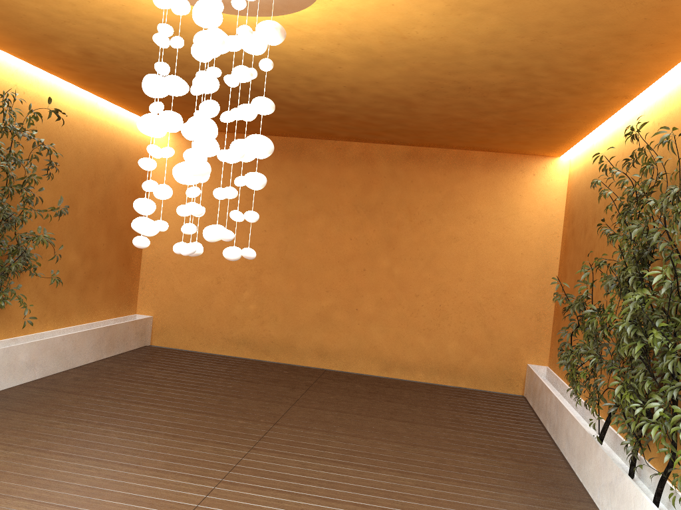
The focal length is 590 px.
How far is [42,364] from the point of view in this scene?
5866 millimetres

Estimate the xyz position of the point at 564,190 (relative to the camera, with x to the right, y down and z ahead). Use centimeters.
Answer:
(277, -79, 729)

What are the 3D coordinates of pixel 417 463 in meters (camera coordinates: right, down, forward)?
(0.59, 1.61, 4.53)

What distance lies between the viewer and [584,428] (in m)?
4.58

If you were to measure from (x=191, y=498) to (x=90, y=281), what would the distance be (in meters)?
4.18

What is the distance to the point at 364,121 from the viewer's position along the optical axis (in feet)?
21.0

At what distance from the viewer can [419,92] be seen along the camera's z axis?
506 cm

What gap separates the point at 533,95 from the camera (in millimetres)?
4813

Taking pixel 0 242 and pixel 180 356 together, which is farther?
pixel 180 356

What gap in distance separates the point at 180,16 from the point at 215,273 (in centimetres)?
457

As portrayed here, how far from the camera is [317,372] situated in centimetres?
744

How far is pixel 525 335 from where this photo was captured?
7.36 metres

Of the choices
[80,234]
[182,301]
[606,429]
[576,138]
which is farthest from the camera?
[182,301]

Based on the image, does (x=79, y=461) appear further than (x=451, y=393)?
No

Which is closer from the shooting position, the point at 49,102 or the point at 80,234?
the point at 49,102

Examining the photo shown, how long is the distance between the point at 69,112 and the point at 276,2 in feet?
12.9

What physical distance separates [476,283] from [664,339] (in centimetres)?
439

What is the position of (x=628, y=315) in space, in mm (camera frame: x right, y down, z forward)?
(1581, 331, 3241)

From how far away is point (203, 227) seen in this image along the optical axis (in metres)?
8.02

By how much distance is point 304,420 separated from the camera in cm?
536

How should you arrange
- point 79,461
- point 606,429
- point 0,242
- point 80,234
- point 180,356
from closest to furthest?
point 79,461 < point 606,429 < point 0,242 < point 80,234 < point 180,356

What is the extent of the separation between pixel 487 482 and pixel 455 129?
3.66 m

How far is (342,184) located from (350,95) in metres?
2.41
